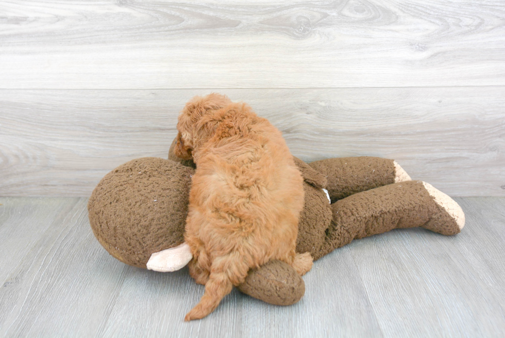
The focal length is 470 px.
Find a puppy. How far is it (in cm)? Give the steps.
Location: (236, 195)
Edges: (225, 96), (242, 280)
Apparent span = sqrt((242 - 225)^2 + (280 - 96)^2) = 185 px
Physical span: about 26.8 cm
Distance = focal length * physical span / apparent span = 470 * 26.8 / 185 = 68.1 cm
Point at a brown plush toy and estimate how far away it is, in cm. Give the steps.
Location: (325, 215)
Edges: (90, 220), (461, 210)
Apparent span = sqrt((461 - 90)^2 + (220 - 210)^2) = 371 px
Physical span: about 60.6 cm
Distance = focal length * physical span / apparent span = 470 * 60.6 / 371 = 76.8 cm
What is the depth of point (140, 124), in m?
0.926
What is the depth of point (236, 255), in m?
0.646
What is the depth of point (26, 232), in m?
0.890
